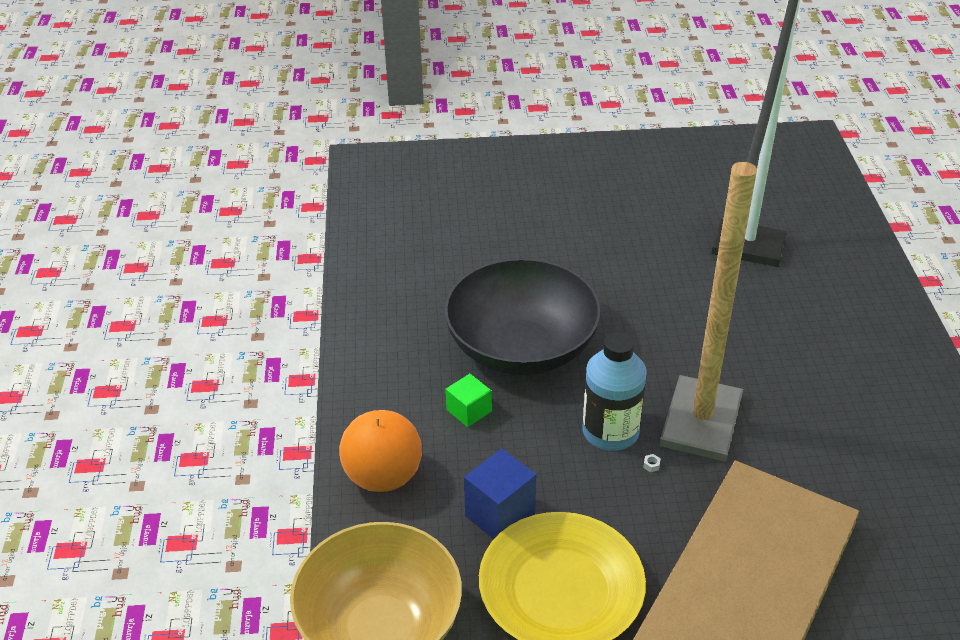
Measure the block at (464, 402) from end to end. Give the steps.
Physical size ≈ 4.9 cm
Edge pixels: (450, 412), (487, 387)
Size in the image = sqrt((487 - 450)^2 + (412 - 387)^2) = 45 px
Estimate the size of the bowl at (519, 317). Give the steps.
Physical size ≈ 17.6 cm
Edge pixels: (445, 317), (599, 317)
Size in the image = 599 - 445 = 154 px
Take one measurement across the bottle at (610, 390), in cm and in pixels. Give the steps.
Physical size ≈ 5.9 cm
Edge pixels: (585, 388), (643, 394)
Size in the image = sqrt((643 - 585)^2 + (394 - 388)^2) = 58 px
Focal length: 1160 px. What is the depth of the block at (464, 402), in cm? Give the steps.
Distance from the camera = focal length * physical size / size in the image = 1160 * 4.9 / 45 = 126.3 cm
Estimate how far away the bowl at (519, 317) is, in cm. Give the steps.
Distance from the camera = focal length * physical size / size in the image = 1160 * 17.6 / 154 = 132.6 cm
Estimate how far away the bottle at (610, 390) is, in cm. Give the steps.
Distance from the camera = focal length * physical size / size in the image = 1160 * 5.9 / 58 = 118.0 cm
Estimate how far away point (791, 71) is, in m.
3.031
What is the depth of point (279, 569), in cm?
189.6
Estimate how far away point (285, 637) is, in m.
1.802
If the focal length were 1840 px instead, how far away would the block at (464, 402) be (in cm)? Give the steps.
Distance from the camera = focal length * physical size / size in the image = 1840 * 4.9 / 45 = 200.4 cm
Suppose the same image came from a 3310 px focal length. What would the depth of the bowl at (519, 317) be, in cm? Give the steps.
Distance from the camera = focal length * physical size / size in the image = 3310 * 17.6 / 154 = 378.3 cm
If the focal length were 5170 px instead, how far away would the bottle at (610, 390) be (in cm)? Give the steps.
Distance from the camera = focal length * physical size / size in the image = 5170 * 5.9 / 58 = 525.9 cm
